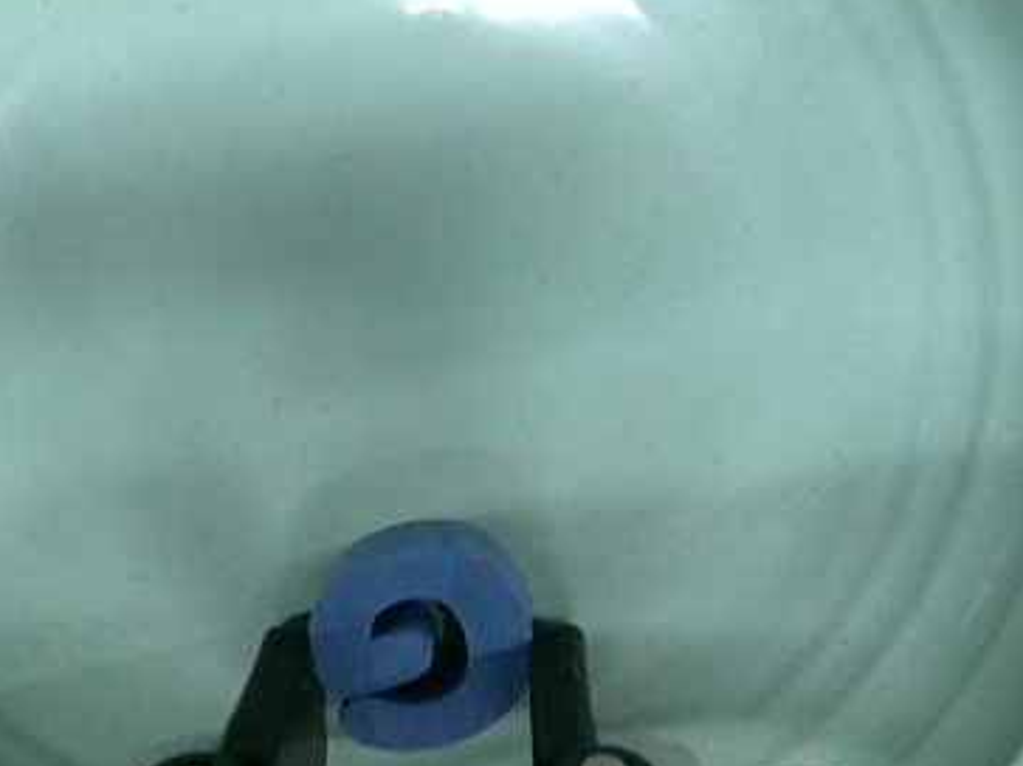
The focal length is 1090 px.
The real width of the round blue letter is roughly 3.1 cm.
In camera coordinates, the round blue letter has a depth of 14.9 cm.
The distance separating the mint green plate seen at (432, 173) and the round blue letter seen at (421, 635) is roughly 6.3 cm.
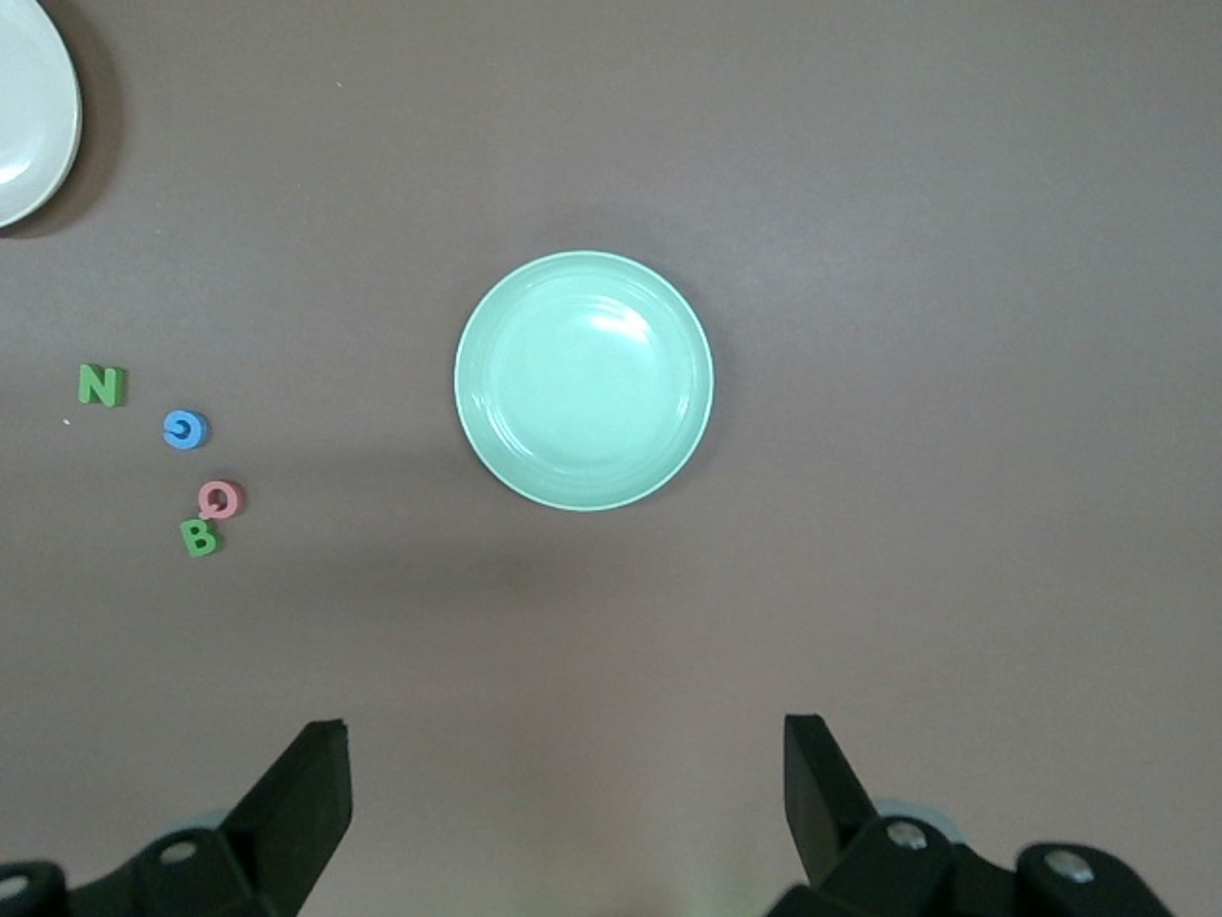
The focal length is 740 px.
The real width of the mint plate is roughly 19.8 cm.
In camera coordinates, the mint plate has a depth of 58.6 cm.
